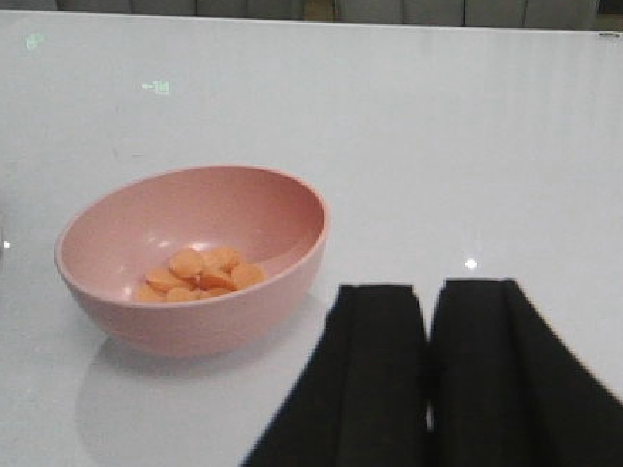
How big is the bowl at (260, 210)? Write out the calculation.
Real span ≈ 12.2 cm
Opposite edges: (56, 261), (320, 261)
Span in pixels = 320 - 56 = 264 px
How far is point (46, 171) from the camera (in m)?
0.533
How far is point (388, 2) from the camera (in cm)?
128.1
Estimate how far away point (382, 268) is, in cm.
42.8
